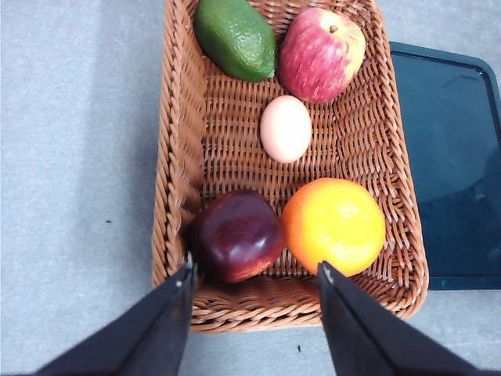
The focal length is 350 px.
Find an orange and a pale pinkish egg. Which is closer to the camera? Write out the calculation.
Orange: at (333, 219), depth ≈ 25.1 cm
Pale pinkish egg: at (286, 121), depth ≈ 29.1 cm
Comparison: 25.1 < 29.1
Closer: orange
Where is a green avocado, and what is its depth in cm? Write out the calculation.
Pixel: (233, 34)
Opposite edges: (199, 40), (275, 40)
Apparent size = 275 − 199 = 76 px
Actual size ≈ 6.6 cm
Distance from the camera = focal length × actual size ÷ apparent size = 350 × 6.6 ÷ 76 = 30.4 cm
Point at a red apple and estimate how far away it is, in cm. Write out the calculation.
Pixel: (322, 52)
Opposite edges: (284, 40), (355, 73)
Apparent size = √((355 − 284)² + (73 − 40)²) = 78 px
Actual size ≈ 6.6 cm
Distance from the camera = focal length × actual size ÷ apparent size = 350 × 6.6 ÷ 78 = 29.6 cm
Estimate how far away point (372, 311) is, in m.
0.091
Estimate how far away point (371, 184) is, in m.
0.307
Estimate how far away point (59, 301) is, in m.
0.255
